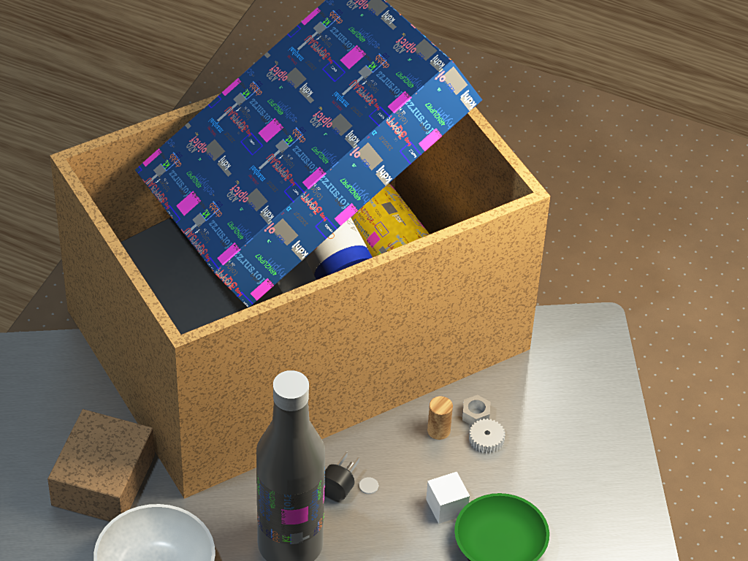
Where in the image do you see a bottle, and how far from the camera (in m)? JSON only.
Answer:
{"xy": [290, 476], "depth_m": 1.887}

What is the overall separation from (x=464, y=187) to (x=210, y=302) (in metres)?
0.298

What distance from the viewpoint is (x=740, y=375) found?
216.0cm

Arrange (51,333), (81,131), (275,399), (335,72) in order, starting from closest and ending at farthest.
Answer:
(275,399) → (335,72) → (51,333) → (81,131)

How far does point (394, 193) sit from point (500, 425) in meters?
0.268

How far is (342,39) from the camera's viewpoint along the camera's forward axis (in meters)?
1.992

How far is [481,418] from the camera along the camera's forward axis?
2.098 m

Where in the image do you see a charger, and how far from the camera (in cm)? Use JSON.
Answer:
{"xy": [339, 479], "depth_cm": 202.6}

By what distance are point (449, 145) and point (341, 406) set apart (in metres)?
0.279

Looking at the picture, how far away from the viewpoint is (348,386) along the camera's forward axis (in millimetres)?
2051

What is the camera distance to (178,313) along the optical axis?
1998 millimetres

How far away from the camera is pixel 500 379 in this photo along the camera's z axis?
2144mm

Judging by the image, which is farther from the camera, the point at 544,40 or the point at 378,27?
the point at 544,40

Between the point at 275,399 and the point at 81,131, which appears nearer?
the point at 275,399

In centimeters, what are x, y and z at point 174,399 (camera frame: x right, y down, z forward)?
(-17.6, 10.5, 193.8)

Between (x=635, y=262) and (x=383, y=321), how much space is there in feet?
1.189

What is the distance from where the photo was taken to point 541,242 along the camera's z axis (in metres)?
2.051

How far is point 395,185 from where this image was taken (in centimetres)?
229.9

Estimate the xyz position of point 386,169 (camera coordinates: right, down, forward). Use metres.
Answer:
(0.011, -0.097, 1.918)
